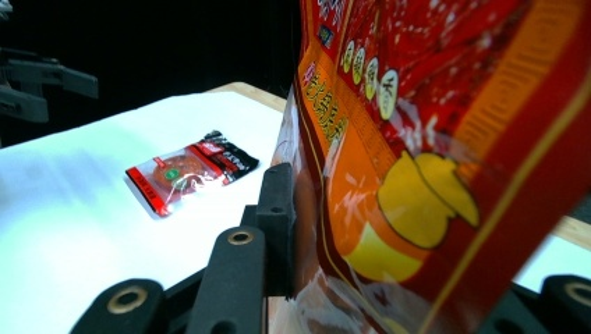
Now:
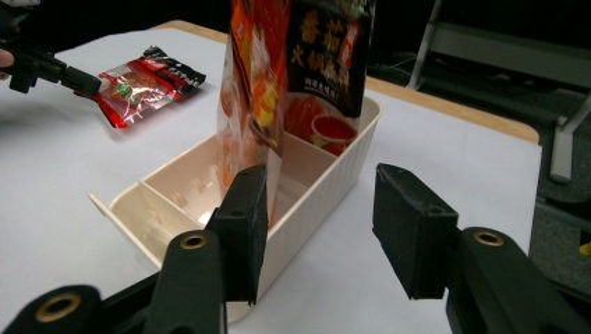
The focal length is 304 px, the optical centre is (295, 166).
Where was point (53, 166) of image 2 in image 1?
[77, 257]
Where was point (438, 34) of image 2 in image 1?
hidden
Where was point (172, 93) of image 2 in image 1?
[220, 178]
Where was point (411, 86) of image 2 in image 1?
hidden
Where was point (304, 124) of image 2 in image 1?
hidden
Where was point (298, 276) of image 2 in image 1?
out of view
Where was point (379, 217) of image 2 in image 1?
on the gripper
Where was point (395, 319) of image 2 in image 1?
out of view
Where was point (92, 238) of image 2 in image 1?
out of view
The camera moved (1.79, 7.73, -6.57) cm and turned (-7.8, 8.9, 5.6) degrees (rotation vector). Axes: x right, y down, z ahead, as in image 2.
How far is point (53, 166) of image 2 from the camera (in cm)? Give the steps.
In image 1: (77, 257)
Lens distortion: small
Without the rotation = (77, 257) rotated by (7.8, -8.9, -5.6) degrees = (16, 247)
Parallax in y = 247 - 166 = 81 px
Pixels from centre = 247 - 166 = 81 px
Depth = (focal length * move down - pixels from centre * move ahead) / parallax = (304 * 7.73 - 81 * (-6.57)) / 81 = (2349.92 - (-532.17)) / 81 = 2882.09 / 81 = 35.6 cm
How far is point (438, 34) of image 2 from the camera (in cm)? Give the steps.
In image 1: hidden, so can't triangulate
Depth by eye ~ 154.9 cm
